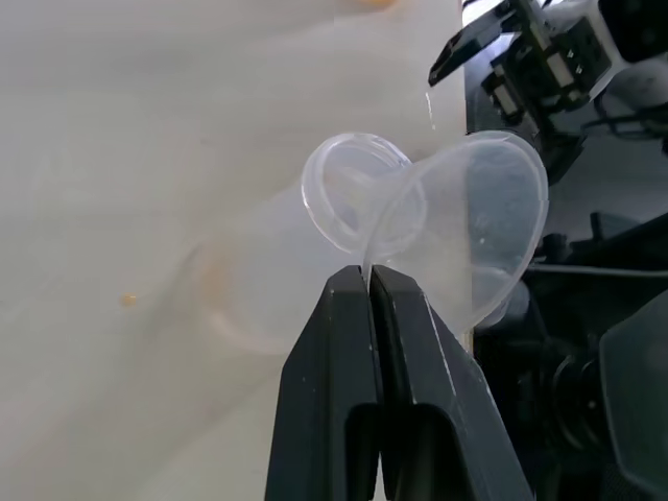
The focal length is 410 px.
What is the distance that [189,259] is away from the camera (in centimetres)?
23.6

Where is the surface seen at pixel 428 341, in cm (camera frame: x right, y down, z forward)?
(1.6, 1.4, 6.7)

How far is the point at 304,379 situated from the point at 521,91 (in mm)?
269

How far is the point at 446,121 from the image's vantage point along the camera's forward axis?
35.5 cm

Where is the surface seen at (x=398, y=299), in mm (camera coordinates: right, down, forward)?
(12, 8, 74)

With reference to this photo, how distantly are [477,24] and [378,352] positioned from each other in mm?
265

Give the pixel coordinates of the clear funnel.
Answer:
(475, 223)

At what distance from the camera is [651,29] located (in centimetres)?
23.9

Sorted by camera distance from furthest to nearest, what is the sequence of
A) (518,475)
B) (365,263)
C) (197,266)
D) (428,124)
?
(428,124) → (197,266) → (365,263) → (518,475)

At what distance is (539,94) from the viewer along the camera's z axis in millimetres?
261

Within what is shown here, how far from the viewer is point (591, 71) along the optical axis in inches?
9.72

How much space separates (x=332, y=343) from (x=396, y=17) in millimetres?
384

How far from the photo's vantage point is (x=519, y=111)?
27.2 centimetres

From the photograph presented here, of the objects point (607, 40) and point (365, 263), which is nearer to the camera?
point (365, 263)

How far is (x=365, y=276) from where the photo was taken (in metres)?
0.094

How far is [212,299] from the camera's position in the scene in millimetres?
235

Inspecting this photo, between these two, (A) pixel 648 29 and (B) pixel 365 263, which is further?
(A) pixel 648 29

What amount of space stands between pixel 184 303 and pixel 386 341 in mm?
184
